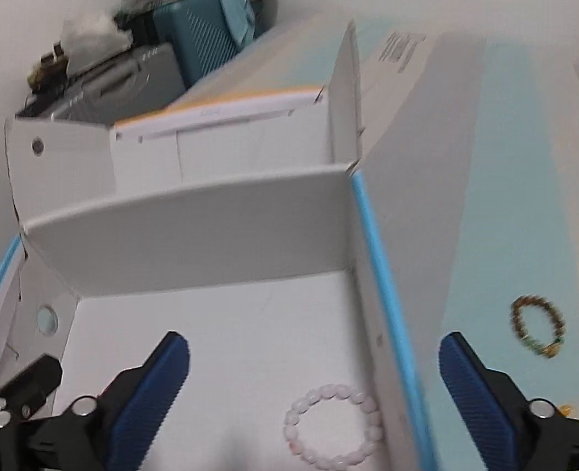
**What distance is pixel (x=142, y=177) from the camera at?**
48.3 centimeters.

**Estimate the true distance between pixel (x=245, y=25) and pixel (x=493, y=265).**
110.9 centimeters.

**Pixel (x=493, y=265) and pixel (x=557, y=126): which is further from the camera?**
Pixel (x=557, y=126).

**From where the camera stands, is pixel (x=183, y=14) or pixel (x=245, y=25) closer?**
Pixel (x=183, y=14).

**Work out how far pixel (x=100, y=430) is from pixel (x=489, y=313).**
30.5 centimeters.

**Please tell me the depth of pixel (x=100, y=430) as seen from the camera.**
6.3 centimeters.

